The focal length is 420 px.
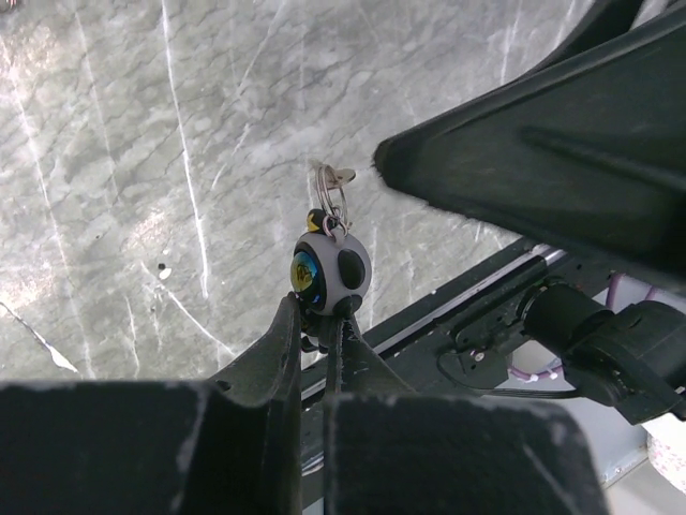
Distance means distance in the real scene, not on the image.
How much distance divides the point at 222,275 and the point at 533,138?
231 millimetres

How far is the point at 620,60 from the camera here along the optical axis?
94mm

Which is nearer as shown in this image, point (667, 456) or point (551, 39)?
point (551, 39)

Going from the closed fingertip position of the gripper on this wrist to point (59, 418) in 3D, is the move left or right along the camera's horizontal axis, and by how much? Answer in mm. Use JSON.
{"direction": "left", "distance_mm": 16}

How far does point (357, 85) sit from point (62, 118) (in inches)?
6.69

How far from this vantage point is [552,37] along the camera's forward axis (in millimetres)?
311

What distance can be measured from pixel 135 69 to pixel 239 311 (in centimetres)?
16.6

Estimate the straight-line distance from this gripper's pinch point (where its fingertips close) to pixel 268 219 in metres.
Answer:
0.150

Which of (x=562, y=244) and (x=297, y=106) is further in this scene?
(x=297, y=106)

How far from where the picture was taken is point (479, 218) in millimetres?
107

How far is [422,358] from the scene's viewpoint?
0.398 metres

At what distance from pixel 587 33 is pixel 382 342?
0.910 feet

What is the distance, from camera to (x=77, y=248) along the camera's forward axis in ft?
0.811

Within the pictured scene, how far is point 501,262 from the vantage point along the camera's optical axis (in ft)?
1.277

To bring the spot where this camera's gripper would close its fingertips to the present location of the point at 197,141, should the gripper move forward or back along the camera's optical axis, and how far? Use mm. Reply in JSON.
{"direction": "forward", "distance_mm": 99}

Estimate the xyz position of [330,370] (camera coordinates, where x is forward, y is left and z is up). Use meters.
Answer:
(0.087, 0.002, -0.023)

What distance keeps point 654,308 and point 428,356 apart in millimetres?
187

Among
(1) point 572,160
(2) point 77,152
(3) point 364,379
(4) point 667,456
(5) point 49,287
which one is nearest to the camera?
(3) point 364,379

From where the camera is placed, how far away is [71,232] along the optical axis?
0.795 feet

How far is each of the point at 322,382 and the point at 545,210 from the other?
0.070 metres

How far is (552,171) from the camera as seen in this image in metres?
0.102

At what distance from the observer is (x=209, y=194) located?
0.865 ft

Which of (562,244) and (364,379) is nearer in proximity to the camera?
(364,379)

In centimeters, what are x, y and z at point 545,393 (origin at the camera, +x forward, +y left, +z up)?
(48.0, -23.5, -15.3)

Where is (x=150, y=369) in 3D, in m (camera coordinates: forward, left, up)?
(0.298, 0.136, -0.078)

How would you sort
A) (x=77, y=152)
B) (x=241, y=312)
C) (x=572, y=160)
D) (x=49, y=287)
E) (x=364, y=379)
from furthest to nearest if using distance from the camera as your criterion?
(x=241, y=312), (x=49, y=287), (x=77, y=152), (x=572, y=160), (x=364, y=379)

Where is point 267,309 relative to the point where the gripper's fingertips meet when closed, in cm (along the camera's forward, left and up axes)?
(16.5, 4.9, -1.9)
